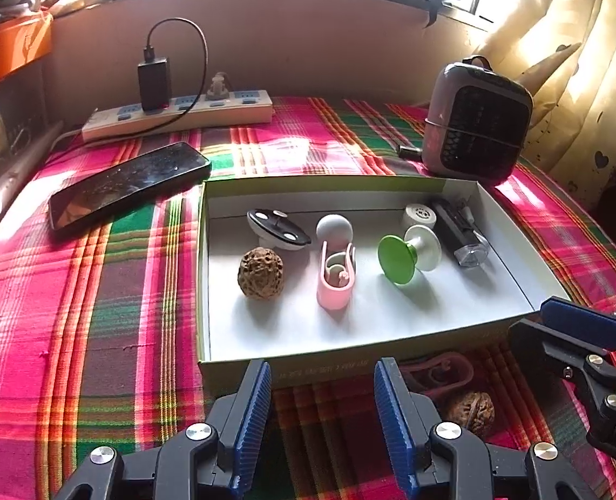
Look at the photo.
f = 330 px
Find the depth of the surface at (195, 84). [inches]
19.5 inches
How far into the scene is the surface at (62, 367), counting from the camera (inches)?
5.9 inches
Camera distance of the dark phone at (130, 184) (inches)?
10.6 inches
Calculate the distance from the dark phone at (130, 184) to the power strip at (178, 117). [inches]
5.7 inches
Find the distance between the power strip at (178, 117) and the camera. [inches]
14.5 inches
